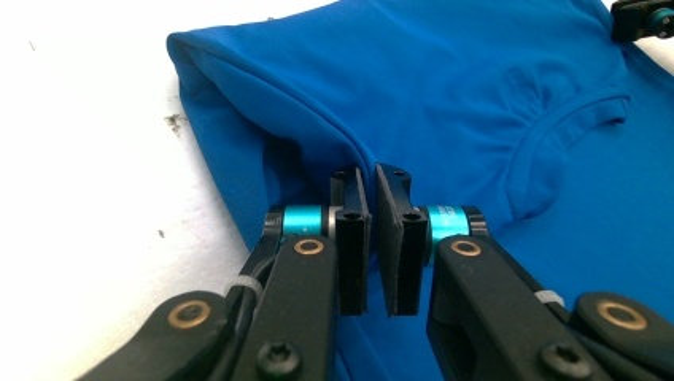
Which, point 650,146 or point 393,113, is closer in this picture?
point 393,113

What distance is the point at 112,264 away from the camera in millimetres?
102

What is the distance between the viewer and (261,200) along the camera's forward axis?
0.102 metres

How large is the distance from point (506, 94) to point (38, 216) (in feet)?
0.694

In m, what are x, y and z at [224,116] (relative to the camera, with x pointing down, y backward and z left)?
(-0.025, -0.118, 0.038)

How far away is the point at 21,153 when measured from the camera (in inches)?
4.30

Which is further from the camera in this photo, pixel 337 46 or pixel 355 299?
pixel 337 46

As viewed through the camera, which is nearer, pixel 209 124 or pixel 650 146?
pixel 209 124

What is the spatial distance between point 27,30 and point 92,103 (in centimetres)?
4.1

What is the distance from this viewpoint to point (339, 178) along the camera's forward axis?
103 millimetres

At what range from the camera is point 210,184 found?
114mm

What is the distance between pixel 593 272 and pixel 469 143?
0.261 ft

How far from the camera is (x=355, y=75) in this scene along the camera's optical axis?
0.502ft

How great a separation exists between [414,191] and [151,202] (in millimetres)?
95

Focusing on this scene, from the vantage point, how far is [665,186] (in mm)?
198

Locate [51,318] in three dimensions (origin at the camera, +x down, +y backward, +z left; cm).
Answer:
(3.5, -9.3, 7.7)

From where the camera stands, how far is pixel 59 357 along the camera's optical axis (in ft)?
0.293

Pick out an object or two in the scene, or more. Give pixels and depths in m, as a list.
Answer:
- collar [573,119]: 0.198 m
